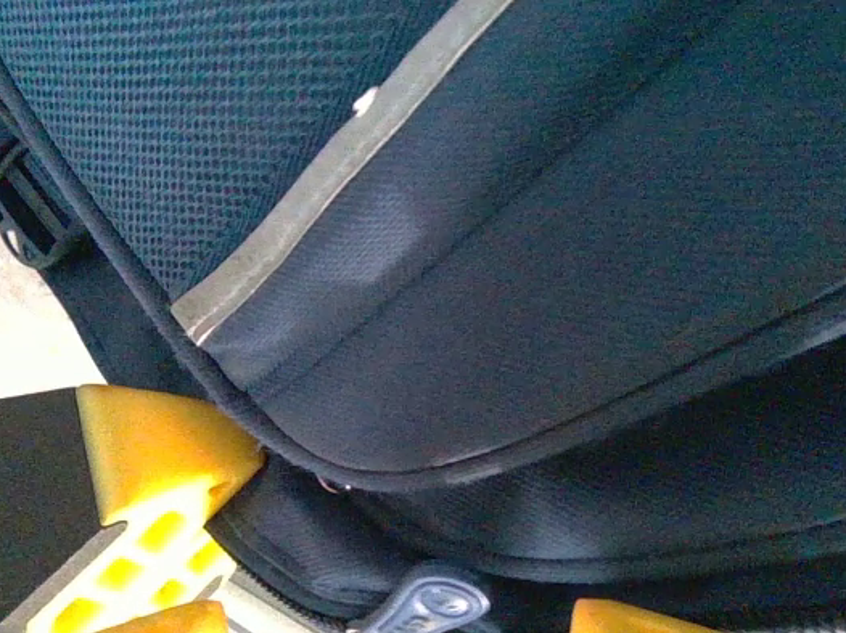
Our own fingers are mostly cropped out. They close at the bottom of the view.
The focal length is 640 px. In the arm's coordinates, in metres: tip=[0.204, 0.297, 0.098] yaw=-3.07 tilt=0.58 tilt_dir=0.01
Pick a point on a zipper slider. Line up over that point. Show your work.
Zipper slider: at (436, 598)
Spot straight below the gripper: (442, 582)
Offset right in the picture ≈ -0.001 m
Offset up in the picture ≈ -0.003 m
Picture right, in the arm's axes = (cos(yaw), sin(yaw)) = (cos(-3.07), sin(-3.07)) = (-0.997, -0.072)
Picture up, in the arm's axes = (-sin(yaw), cos(yaw)) = (0.072, -0.997)
Move = offset right * picture right + offset up * picture up = -0.001 * (-0.997, -0.072) + (-0.003) * (0.072, -0.997) = (0.001, 0.003) m
Goal = tip + move = (0.204, 0.297) + (0.001, 0.003) = (0.205, 0.300) m
Length of the move = sqrt(0.001^2 + 0.003^2) = 0.003 m
Lined up before the move (within 0.02 m)? 0.003 < 0.02, so yes
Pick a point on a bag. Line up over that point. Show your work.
Bag: at (541, 277)
Spot straight below the gripper: (442, 582)
Offset right in the picture ≈ 0.012 m
Offset up in the picture ≈ 0.052 m
Picture right, in the arm's axes = (cos(yaw), sin(yaw)) = (cos(-3.07), sin(-3.07)) = (-0.997, -0.072)
Picture up, in the arm's axes = (-sin(yaw), cos(yaw)) = (0.072, -0.997)
Move = offset right * picture right + offset up * picture up = 0.012 * (-0.997, -0.072) + 0.052 * (0.072, -0.997) = (-0.008, -0.053) m
Goal = tip + move = (0.204, 0.297) + (-0.008, -0.053) = (0.196, 0.244) m
Length of the move = sqrt((-0.008)^2 + (-0.053)^2) = 0.054 m
Lined up before the move (within 0.02 m)? 0.054 >= 0.02, so no
